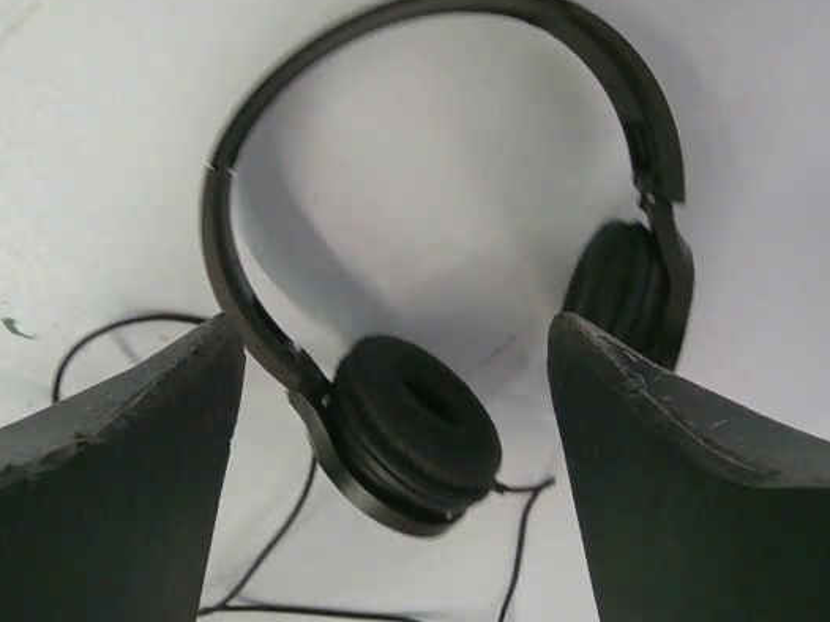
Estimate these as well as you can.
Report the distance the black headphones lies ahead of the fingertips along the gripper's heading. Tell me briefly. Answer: 1.1 centimetres or so.
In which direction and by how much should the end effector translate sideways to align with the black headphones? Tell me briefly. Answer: About 0.3 centimetres to the right.
